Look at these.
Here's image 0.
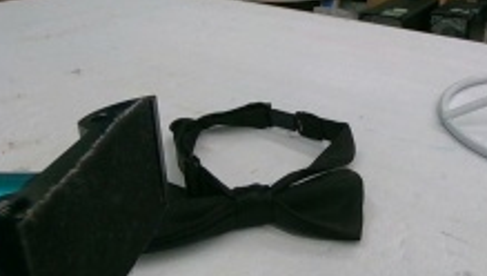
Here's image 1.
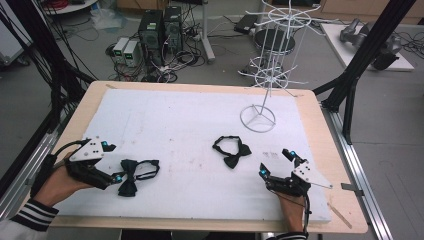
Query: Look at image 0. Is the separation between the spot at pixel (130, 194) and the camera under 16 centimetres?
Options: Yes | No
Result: Yes
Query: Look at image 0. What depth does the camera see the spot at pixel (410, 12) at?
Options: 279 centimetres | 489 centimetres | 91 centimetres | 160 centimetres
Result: 160 centimetres
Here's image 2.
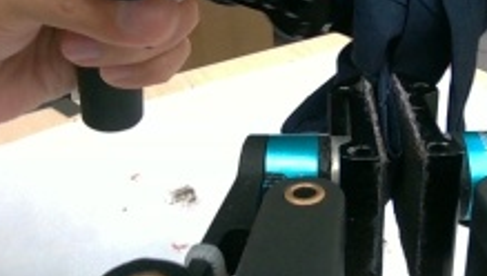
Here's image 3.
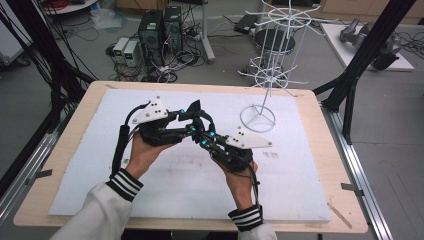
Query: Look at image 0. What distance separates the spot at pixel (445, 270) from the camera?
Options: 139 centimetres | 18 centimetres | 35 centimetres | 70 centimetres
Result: 18 centimetres
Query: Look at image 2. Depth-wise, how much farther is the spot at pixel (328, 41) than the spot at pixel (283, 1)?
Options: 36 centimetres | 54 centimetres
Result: 54 centimetres
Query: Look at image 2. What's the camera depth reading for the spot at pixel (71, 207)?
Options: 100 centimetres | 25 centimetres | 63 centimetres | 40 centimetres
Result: 40 centimetres
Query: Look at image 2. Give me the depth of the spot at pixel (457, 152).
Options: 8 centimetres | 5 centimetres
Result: 8 centimetres
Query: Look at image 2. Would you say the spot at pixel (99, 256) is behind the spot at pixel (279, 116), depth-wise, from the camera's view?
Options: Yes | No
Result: No
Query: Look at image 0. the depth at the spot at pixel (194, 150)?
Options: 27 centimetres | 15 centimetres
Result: 27 centimetres
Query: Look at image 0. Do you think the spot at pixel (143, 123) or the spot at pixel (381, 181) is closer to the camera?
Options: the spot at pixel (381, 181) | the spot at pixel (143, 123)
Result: the spot at pixel (143, 123)
